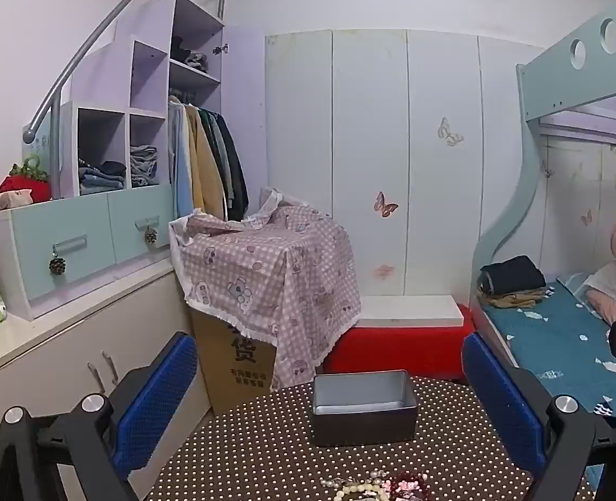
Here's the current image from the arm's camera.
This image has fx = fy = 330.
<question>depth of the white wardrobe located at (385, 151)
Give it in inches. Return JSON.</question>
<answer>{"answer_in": 64.4}</answer>
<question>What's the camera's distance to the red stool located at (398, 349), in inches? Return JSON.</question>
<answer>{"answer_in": 58.4}</answer>
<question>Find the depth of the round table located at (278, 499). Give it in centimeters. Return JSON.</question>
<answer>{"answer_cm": 32.3}</answer>
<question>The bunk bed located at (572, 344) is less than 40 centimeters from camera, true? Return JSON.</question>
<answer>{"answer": false}</answer>
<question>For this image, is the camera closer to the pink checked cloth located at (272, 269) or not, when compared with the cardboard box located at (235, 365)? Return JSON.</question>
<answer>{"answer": true}</answer>
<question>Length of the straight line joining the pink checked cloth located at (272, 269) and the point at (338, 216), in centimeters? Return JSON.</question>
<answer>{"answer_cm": 79.9}</answer>
